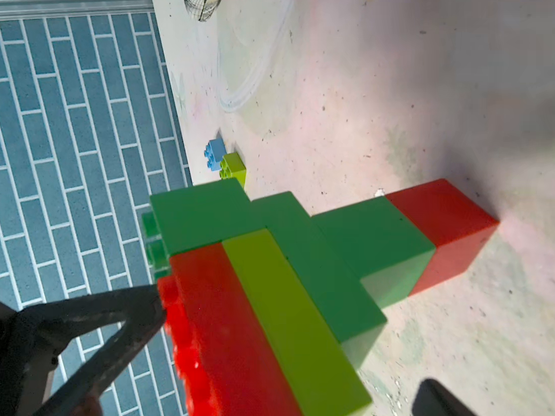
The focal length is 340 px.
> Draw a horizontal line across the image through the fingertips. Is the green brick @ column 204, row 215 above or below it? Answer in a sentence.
The green brick @ column 204, row 215 appears above the fingertips in the image.
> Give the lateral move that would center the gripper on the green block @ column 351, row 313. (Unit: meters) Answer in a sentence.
Centering the tool tip on the green block @ column 351, row 313 calls for a sideways translation of 0.032 m right.
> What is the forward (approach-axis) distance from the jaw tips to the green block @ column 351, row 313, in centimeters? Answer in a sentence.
Only counting the approach direction, the green block @ column 351, row 313 is forward of the fingertip plane by 2.1 cm.
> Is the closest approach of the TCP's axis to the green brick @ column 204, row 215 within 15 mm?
no
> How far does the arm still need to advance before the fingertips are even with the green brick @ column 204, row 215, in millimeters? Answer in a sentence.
Measured along the approach axis, the fingertips are short of the green brick @ column 204, row 215 by 51 mm.
